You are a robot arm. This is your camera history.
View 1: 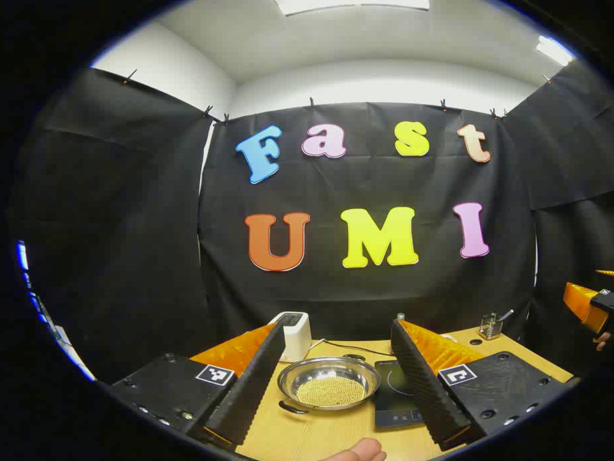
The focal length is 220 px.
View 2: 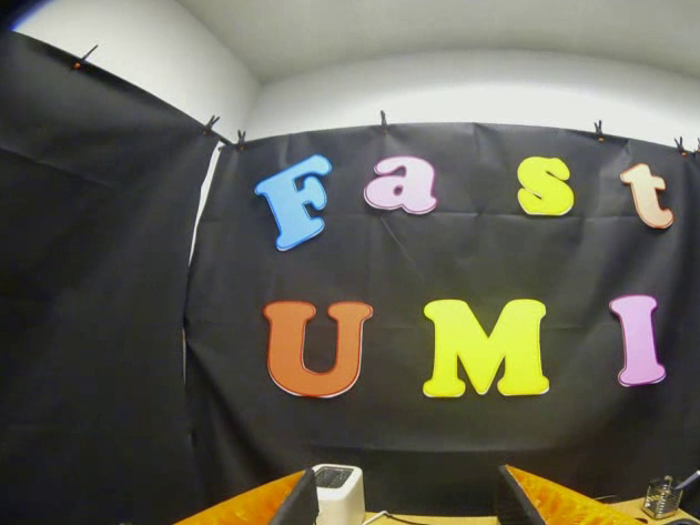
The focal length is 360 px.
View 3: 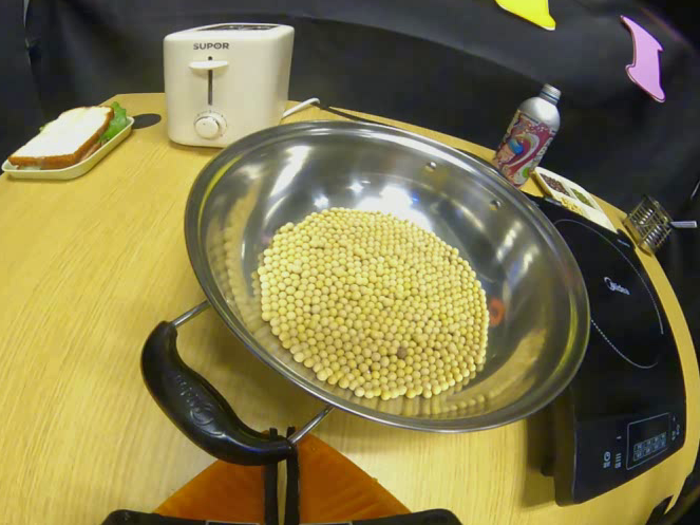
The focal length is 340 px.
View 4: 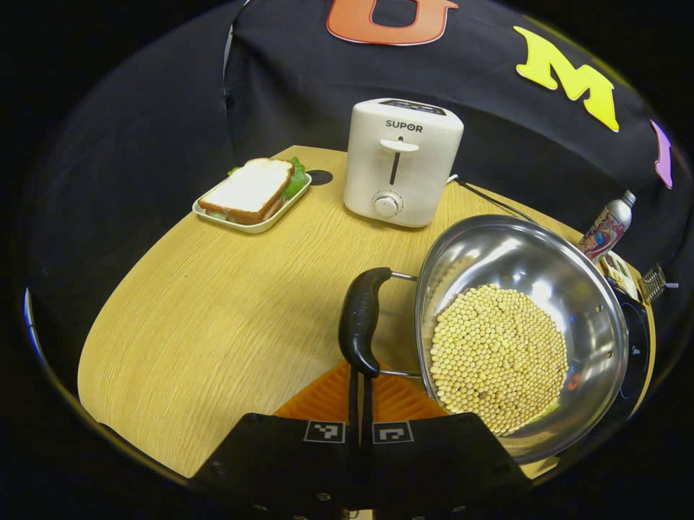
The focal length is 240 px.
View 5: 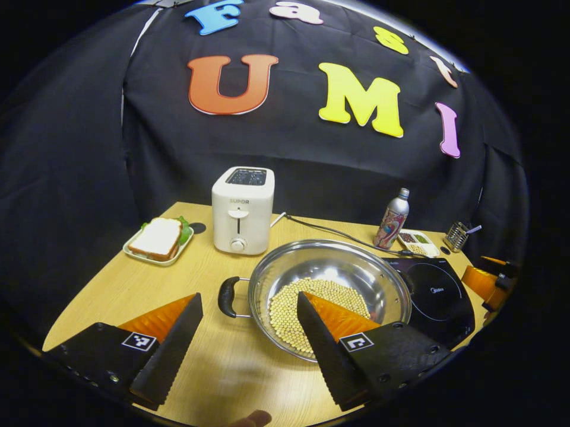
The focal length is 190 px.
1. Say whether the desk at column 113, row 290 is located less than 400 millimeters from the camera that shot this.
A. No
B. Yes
B.
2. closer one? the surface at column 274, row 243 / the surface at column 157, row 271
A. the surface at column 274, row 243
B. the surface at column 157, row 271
B.
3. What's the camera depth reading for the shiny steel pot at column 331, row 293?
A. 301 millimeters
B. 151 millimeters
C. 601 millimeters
A.
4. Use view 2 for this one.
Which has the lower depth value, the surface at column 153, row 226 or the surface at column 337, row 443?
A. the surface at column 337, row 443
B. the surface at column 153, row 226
A.
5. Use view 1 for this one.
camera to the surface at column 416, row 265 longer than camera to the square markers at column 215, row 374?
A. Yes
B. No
A.
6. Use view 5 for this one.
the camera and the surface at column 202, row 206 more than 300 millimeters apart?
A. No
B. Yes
B.
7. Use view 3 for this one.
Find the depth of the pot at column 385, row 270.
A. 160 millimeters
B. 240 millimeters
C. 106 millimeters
B.
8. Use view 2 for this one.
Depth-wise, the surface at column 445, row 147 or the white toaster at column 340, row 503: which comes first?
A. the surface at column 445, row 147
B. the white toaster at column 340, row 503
B.
